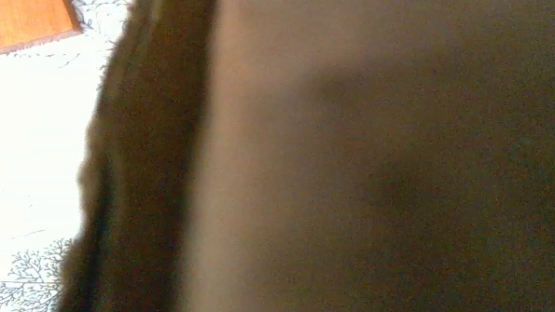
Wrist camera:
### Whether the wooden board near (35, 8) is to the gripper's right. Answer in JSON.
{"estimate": false}

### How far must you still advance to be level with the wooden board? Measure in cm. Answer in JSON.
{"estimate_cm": 7.2}

